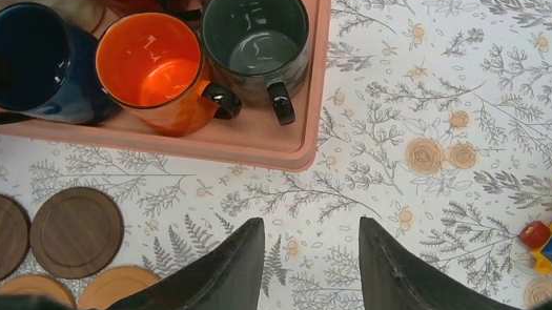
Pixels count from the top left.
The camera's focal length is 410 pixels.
Q1. Fingertips: closer than 200 millimeters to the navy blue cup? Yes or no?
A1. no

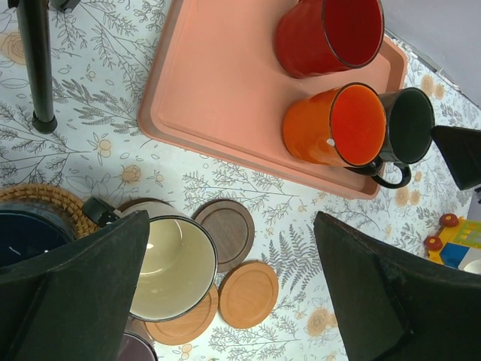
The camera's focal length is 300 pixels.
Q2. Fingertips: closer than 120 millimeters to the orange cup? Yes or no?
A2. no

